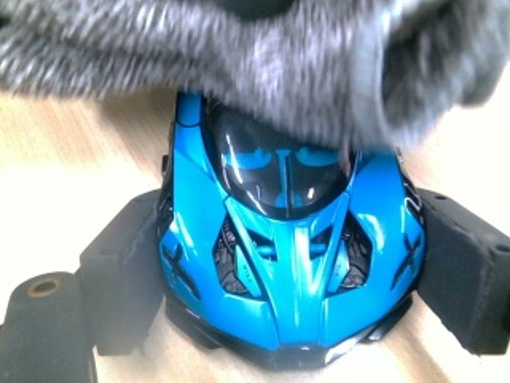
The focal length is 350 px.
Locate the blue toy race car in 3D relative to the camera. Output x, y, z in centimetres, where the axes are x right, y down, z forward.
(0.8, 0.6, 7.4)
